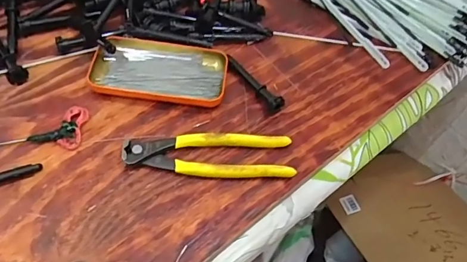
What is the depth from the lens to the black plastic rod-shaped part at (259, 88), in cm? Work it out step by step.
Opposite edges: (227, 55), (280, 108)
Physical size across the view ≈ 8.5 cm
Size in the image = √((280 - 227)² + (108 - 55)²) = 75 px
Focal length ≈ 420 px
Depth = focal length × physical size / size in the image = 420 × 8.5 / 75 = 47.6 cm
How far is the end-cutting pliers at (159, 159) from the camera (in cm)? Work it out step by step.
Opposite edges: (123, 144), (289, 144)
Physical size across the view ≈ 16.2 cm
Size in the image = 289 - 123 = 166 px
Depth = focal length × physical size / size in the image = 420 × 16.2 / 166 = 41.0 cm
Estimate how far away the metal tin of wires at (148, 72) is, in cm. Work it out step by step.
Opposite edges: (91, 61), (226, 78)
Physical size across the view ≈ 15.1 cm
Size in the image = √((226 - 91)² + (78 - 61)²) = 136 px
Depth = focal length × physical size / size in the image = 420 × 15.1 / 136 = 46.6 cm
